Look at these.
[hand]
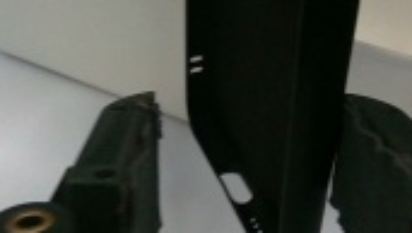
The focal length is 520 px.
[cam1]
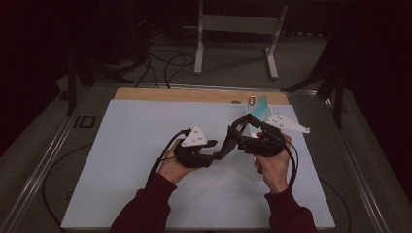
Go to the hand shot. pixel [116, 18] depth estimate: 26.9 cm
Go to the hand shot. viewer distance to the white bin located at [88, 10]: 27.6 cm
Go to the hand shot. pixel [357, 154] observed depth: 8.9 cm
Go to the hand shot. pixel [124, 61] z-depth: 29.1 cm
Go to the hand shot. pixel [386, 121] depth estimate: 8.9 cm
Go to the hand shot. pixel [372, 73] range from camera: 22.1 cm
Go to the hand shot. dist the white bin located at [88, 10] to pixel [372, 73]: 14.8 cm
